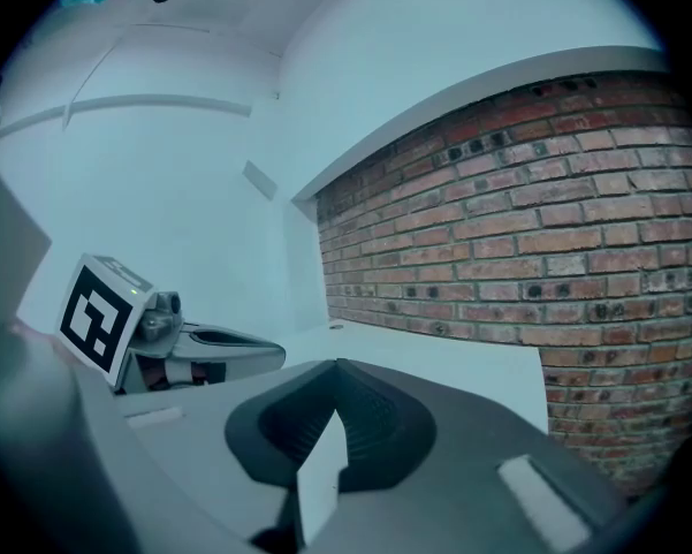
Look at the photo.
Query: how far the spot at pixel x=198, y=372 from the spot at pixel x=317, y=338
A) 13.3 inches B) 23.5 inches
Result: B) 23.5 inches
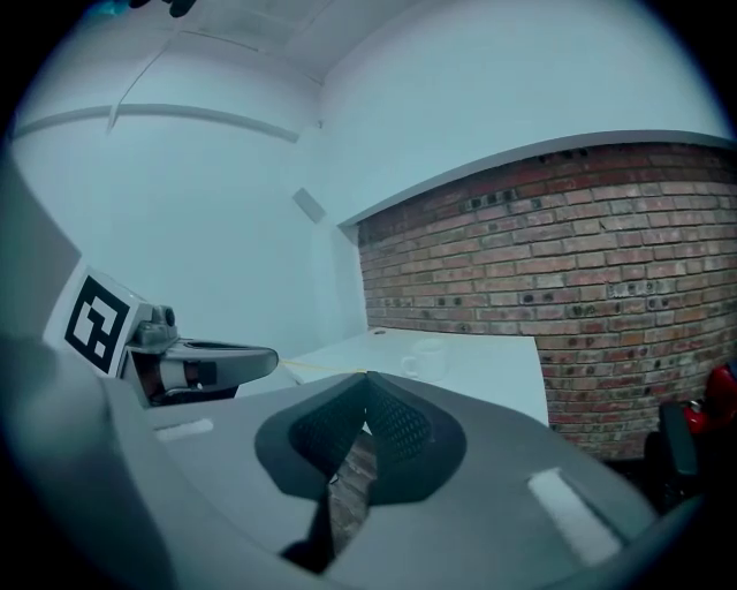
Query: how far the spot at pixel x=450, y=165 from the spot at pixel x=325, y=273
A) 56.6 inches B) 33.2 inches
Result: B) 33.2 inches
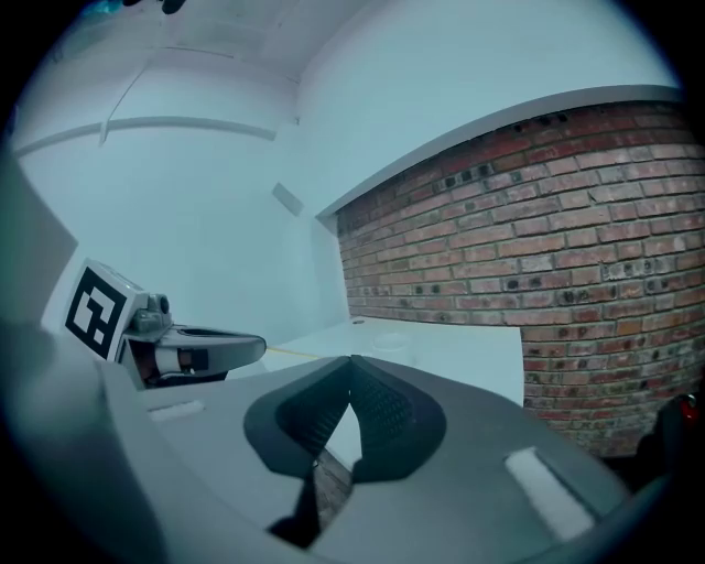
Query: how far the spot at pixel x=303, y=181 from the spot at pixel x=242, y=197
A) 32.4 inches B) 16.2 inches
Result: B) 16.2 inches
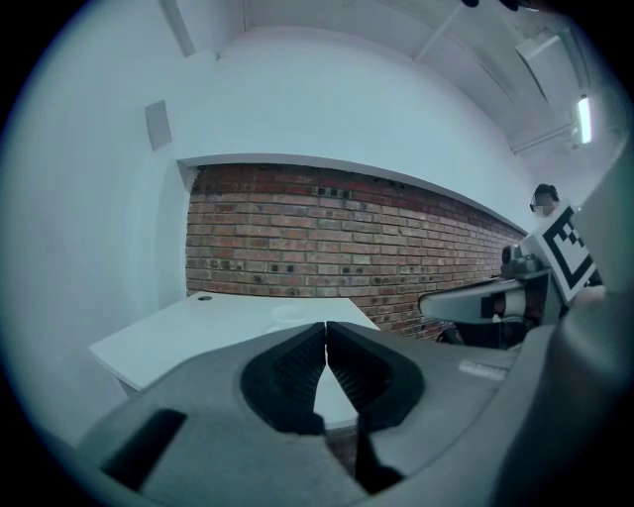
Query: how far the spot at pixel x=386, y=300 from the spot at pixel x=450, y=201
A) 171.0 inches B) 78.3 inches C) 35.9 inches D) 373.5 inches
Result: C) 35.9 inches
